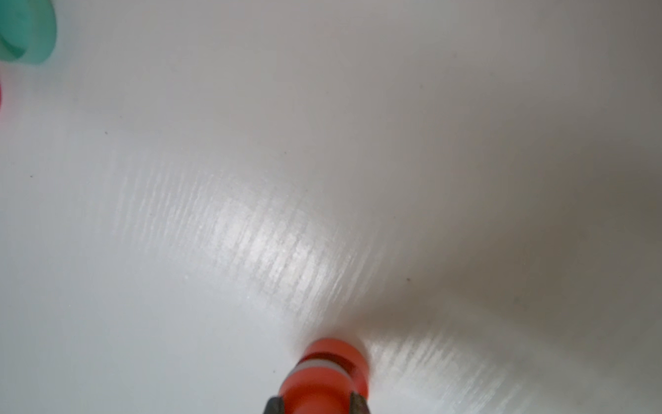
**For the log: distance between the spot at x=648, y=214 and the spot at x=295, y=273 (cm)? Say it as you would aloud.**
ten centimetres

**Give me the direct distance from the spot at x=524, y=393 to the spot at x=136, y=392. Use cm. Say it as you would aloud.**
fifteen centimetres

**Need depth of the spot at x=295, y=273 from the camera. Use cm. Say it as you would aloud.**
eleven centimetres

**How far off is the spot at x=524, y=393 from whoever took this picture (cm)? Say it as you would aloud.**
ten centimetres

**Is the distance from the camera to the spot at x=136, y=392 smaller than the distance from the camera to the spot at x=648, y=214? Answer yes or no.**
no

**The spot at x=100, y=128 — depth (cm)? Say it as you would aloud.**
eleven centimetres

